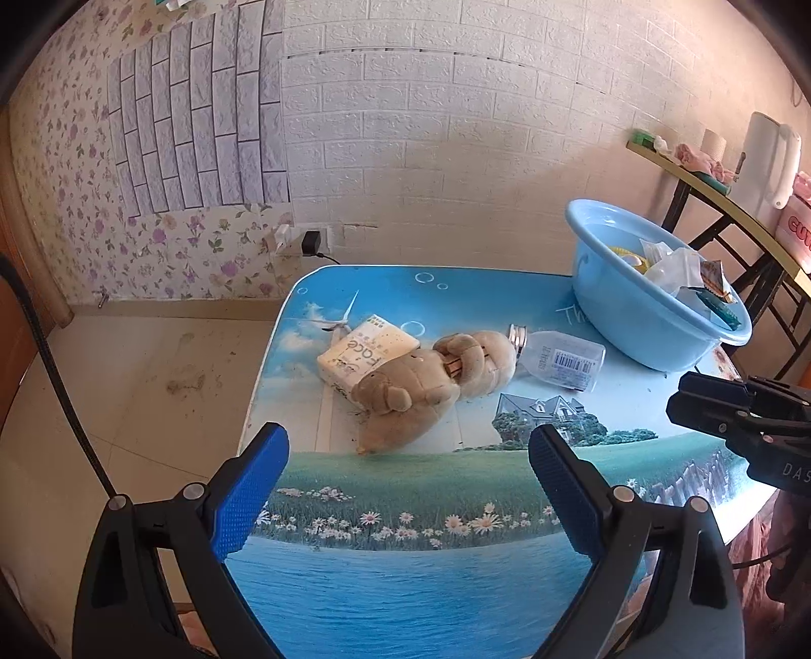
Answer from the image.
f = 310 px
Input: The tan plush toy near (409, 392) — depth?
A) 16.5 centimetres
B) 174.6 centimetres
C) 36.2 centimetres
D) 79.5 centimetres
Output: A
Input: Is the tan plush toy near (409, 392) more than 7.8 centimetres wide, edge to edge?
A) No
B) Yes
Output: A
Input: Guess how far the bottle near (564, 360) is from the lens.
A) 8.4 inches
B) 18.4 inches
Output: A
